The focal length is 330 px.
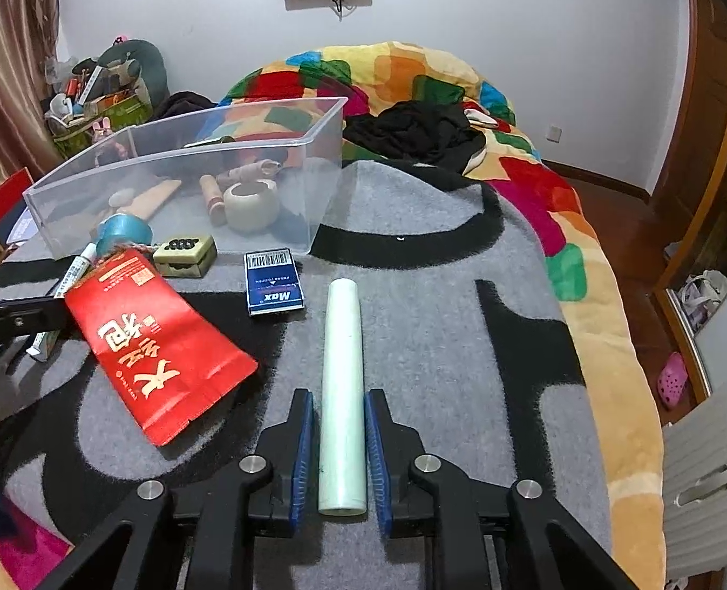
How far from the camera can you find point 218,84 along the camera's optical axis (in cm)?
145.3

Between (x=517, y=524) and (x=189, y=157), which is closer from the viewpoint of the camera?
(x=517, y=524)

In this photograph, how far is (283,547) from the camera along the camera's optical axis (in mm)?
82

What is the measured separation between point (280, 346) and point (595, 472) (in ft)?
0.51

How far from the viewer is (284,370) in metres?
0.14

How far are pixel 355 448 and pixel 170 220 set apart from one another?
6.98 inches

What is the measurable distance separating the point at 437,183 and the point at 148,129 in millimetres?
310

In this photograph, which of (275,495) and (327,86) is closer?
(275,495)

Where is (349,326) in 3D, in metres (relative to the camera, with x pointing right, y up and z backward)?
(-0.006, -0.014, -0.143)

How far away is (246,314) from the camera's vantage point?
0.528ft

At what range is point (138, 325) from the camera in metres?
0.13

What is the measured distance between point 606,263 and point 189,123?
1.842 feet

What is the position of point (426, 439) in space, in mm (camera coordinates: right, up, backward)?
(25, -54, -116)

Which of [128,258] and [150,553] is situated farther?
[128,258]

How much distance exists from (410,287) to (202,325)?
109 millimetres

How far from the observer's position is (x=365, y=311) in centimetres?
16.6

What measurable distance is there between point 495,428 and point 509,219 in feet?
0.56

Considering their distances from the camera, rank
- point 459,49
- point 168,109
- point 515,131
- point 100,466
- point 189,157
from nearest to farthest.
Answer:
point 100,466
point 189,157
point 515,131
point 168,109
point 459,49

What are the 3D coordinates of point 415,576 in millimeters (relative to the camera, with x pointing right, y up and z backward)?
(19, -88, -77)

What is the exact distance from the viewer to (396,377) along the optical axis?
13.7cm

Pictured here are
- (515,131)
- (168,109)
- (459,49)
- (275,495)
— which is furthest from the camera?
(459,49)

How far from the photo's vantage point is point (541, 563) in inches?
1.63

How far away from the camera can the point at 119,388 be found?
0.350 ft
